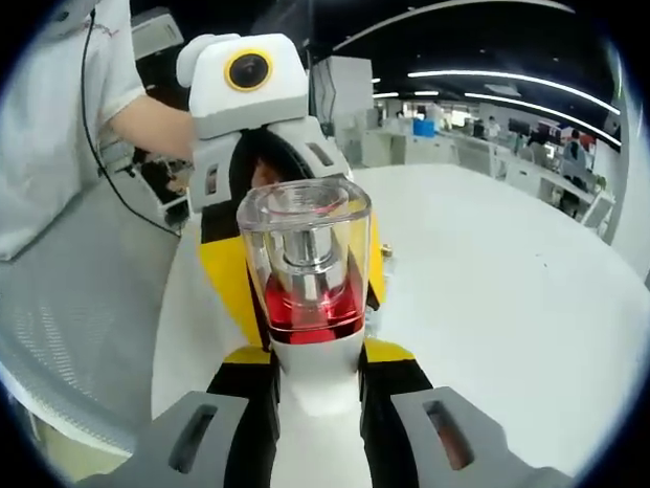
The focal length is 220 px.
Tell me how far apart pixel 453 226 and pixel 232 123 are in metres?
0.427

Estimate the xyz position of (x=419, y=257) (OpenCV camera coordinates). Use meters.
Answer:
(0.144, 0.020, 0.318)

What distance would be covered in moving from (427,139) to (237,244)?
292.1cm

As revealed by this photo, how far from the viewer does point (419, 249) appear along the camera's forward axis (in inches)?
13.16

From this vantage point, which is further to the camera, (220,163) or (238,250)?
(220,163)

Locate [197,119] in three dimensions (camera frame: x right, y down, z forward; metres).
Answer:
(-0.077, -0.076, 0.104)

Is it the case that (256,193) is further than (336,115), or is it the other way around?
(336,115)

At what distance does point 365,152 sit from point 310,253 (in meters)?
4.057

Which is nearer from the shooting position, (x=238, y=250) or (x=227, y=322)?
(x=238, y=250)

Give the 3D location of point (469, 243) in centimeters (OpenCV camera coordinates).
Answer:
(26.2, -0.1, 34.1)

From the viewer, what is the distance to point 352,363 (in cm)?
8.3

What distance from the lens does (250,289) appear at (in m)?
0.089

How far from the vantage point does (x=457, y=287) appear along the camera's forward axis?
9.99 inches

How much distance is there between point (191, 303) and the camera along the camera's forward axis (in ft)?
0.830

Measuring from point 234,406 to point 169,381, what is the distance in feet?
0.609

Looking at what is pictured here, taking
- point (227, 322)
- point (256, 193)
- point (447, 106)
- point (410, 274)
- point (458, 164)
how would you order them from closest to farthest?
1. point (256, 193)
2. point (227, 322)
3. point (410, 274)
4. point (458, 164)
5. point (447, 106)

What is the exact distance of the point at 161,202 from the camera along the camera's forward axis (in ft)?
3.921

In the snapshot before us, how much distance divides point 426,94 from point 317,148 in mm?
6125

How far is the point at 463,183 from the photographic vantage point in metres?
0.673

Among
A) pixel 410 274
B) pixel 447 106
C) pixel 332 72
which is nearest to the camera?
pixel 410 274

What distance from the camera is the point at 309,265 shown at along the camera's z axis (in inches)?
2.51

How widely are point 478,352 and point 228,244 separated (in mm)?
242

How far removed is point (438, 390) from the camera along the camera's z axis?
56mm
